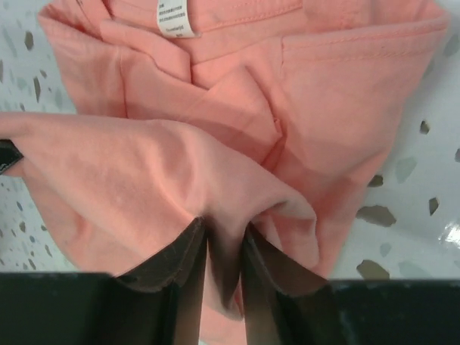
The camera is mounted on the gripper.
| closer to TCP (the small white label/the pink cloth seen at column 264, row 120) | pink cloth |
